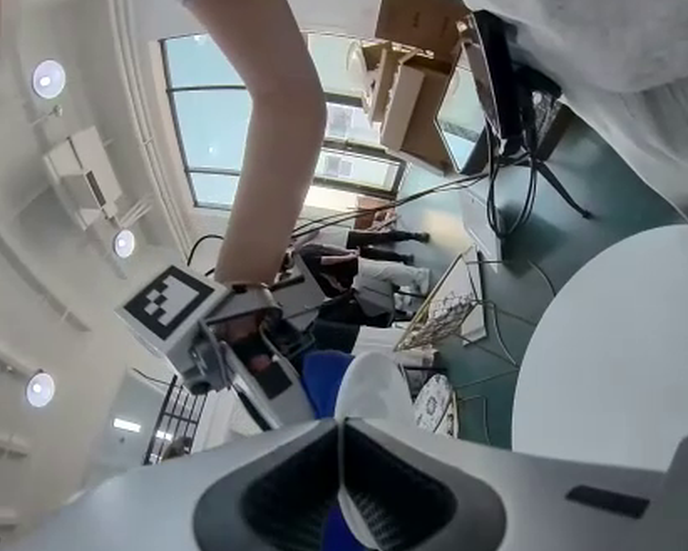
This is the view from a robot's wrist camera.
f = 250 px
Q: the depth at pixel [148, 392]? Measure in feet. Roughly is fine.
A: 15
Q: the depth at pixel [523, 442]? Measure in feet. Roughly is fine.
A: 1
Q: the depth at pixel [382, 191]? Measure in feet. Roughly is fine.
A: 16
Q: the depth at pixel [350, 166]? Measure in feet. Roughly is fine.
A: 15
